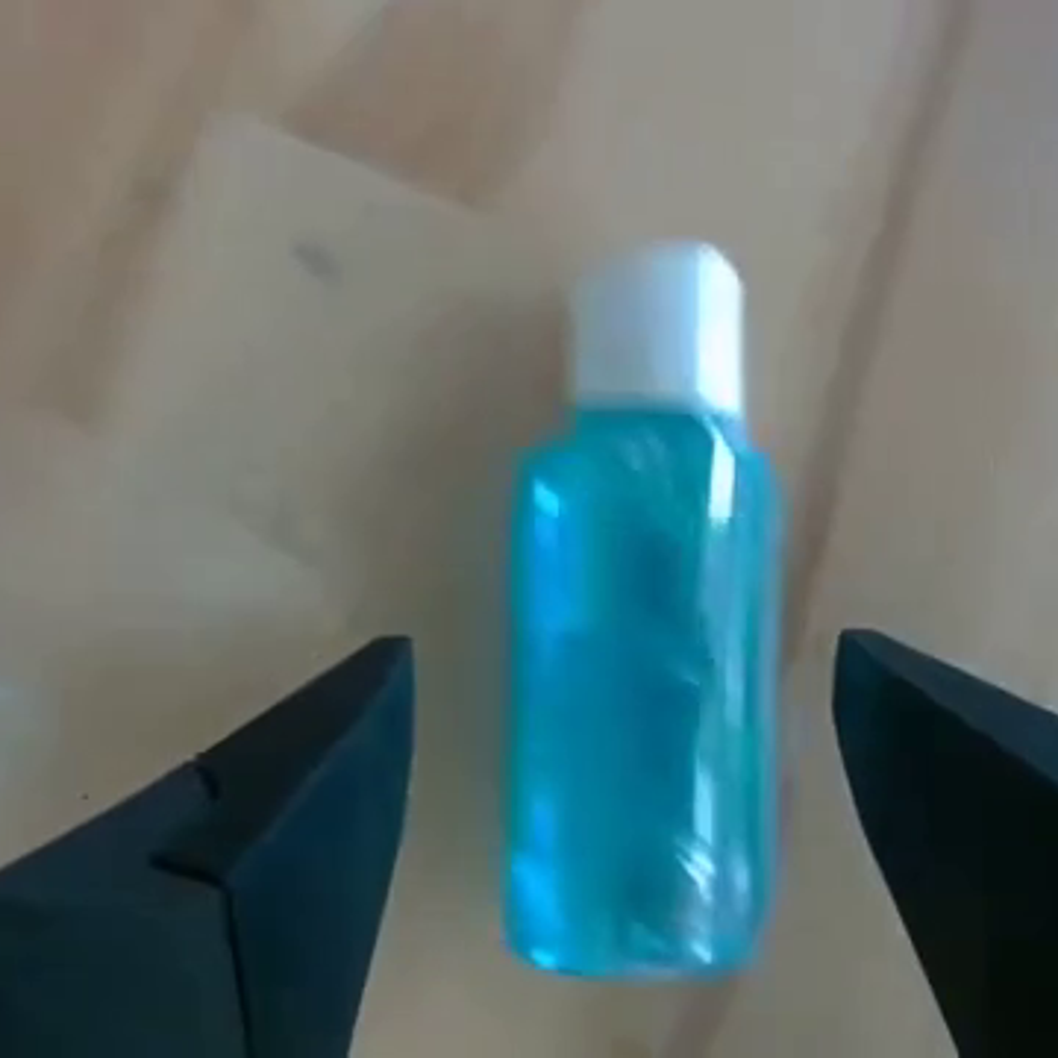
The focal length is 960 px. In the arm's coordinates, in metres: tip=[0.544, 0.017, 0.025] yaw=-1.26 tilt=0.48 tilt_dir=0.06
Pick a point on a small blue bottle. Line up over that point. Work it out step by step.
Small blue bottle: at (639, 692)
Spot straight below the gripper: (645, 685)
Gap right in the picture: about -0.001 m
Gap up in the picture: about -0.001 m
Picture right, in the arm's axes = (cos(yaw), sin(yaw)) = (cos(-1.26), sin(-1.26)) = (0.306, -0.952)
Picture up, in the arm's axes = (-sin(yaw), cos(yaw)) = (0.952, 0.306)
Move = gap right * picture right + gap up * picture up = -0.001 * (0.306, -0.952) + (-0.001) * (0.952, 0.306) = (-0.001, 0.001) m
Goal = tip + move = (0.544, 0.017) + (-0.001, 0.001) = (0.543, 0.018) m
Length of the move = sqrt((-0.001)^2 + 0.001^2) = 0.001 m
Lined up before the move (within 0.02 m)? 0.001 < 0.02, so yes
